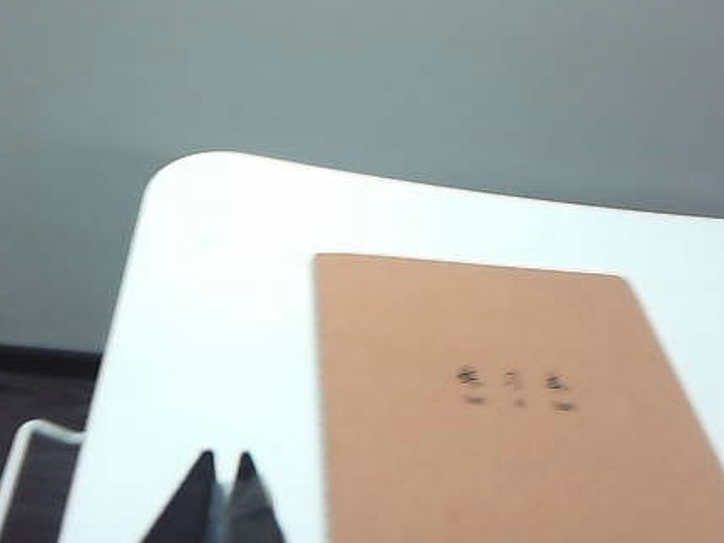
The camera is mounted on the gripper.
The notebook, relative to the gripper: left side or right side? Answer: right
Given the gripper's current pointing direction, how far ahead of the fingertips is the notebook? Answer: 181 mm
